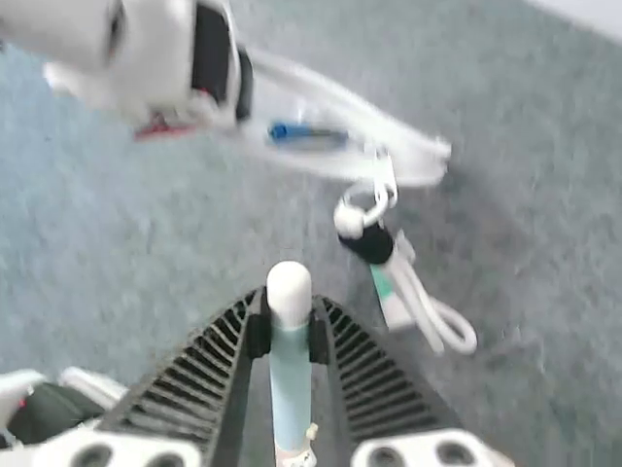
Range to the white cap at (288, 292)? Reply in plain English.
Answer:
The scene depth at the white cap at (288, 292) is 0.120 m.
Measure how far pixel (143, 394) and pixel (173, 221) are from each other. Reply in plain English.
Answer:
The actual distance between pixel (143, 394) and pixel (173, 221) is close to 0.311 m.
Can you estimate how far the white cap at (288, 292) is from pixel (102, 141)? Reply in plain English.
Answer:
Straight-line distance, pixel (102, 141) to the white cap at (288, 292): 0.390 m.
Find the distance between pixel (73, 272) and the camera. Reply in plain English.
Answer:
Relative to the camera, pixel (73, 272) sits at a depth of 0.370 m.
